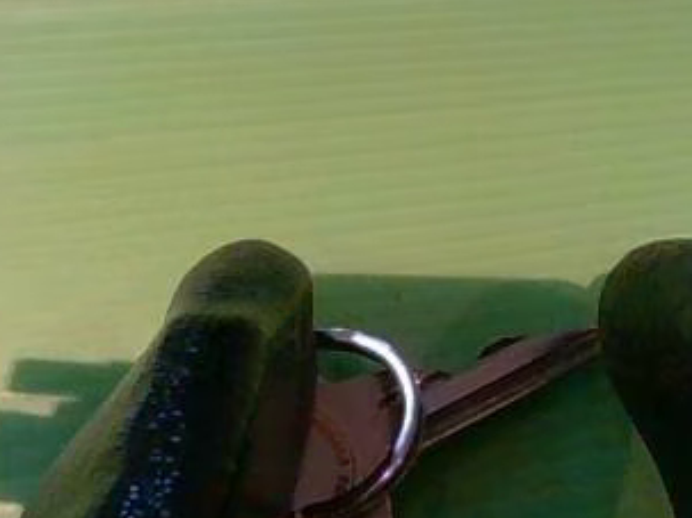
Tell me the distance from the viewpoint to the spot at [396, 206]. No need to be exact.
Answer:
About 12 centimeters.
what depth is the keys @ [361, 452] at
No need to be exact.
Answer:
The camera is 10 centimeters from the keys @ [361, 452].
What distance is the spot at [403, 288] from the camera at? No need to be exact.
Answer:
It's 11 centimeters away.
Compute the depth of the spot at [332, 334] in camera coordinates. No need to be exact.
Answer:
Estimated at 11 centimeters.
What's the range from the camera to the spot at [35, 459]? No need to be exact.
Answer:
Roughly 10 centimeters.
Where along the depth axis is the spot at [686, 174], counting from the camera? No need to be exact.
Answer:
Close to 12 centimeters.
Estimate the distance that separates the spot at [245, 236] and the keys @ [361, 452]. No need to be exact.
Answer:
About 3 centimeters.
